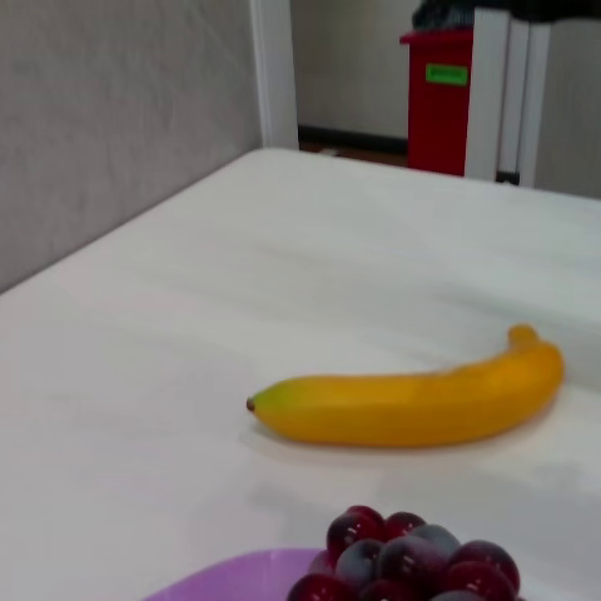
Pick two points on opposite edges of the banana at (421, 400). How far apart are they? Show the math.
Actual span ≈ 16.8 cm
Opposite edges: (277, 434), (563, 367)
Apparent span = sqrt((563 - 277)^2 + (434 - 367)^2) = 294 px
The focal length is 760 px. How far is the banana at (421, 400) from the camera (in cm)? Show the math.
Depth = focal length * actual span / apparent span = 760 * 16.8 / 294 = 43.4 cm
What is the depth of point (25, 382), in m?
0.512
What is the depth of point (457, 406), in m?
0.410
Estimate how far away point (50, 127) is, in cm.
62.4
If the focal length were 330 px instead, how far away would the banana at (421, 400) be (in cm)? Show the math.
Depth = focal length * actual span / apparent span = 330 * 16.8 / 294 = 18.9 cm
